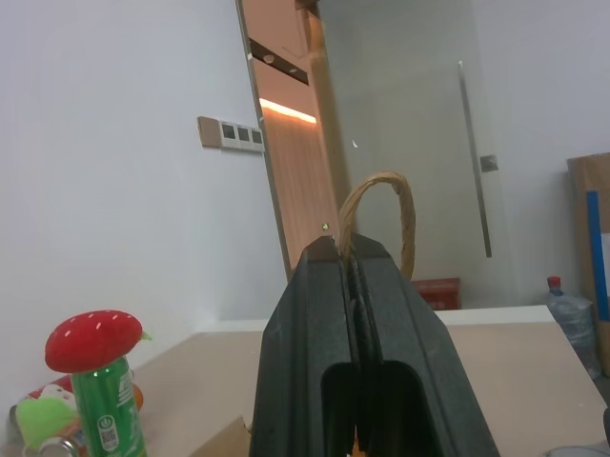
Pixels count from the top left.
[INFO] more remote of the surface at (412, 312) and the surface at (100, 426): The surface at (100, 426).
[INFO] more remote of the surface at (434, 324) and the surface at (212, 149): The surface at (212, 149).
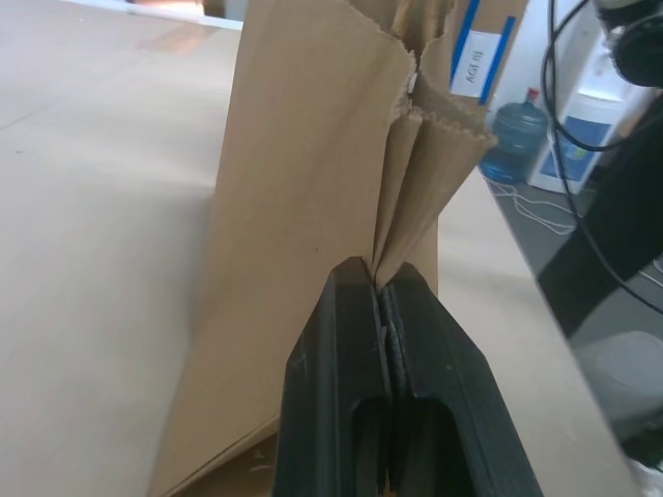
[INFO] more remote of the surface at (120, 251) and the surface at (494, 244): The surface at (494, 244).
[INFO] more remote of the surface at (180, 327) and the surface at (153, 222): The surface at (153, 222).
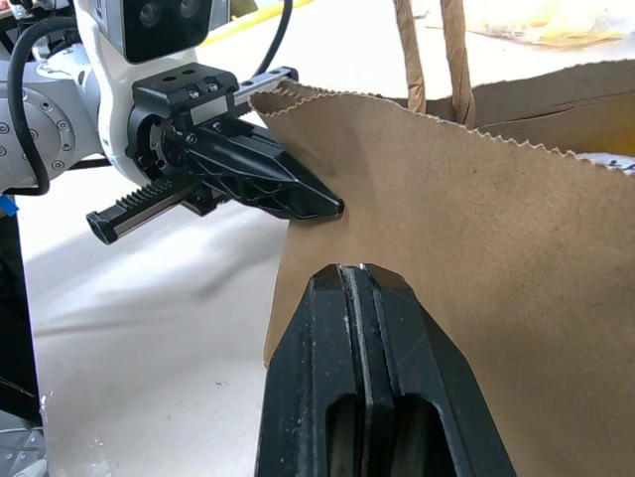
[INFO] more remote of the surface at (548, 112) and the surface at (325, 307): The surface at (548, 112).
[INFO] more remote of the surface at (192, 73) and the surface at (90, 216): The surface at (192, 73).
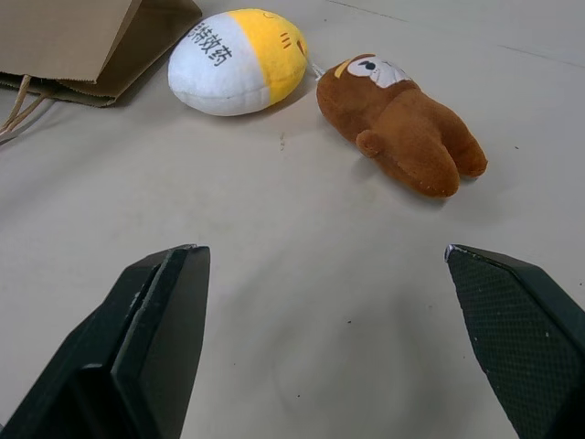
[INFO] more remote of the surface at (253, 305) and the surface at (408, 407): The surface at (253, 305).
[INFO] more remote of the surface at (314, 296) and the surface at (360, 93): The surface at (360, 93).
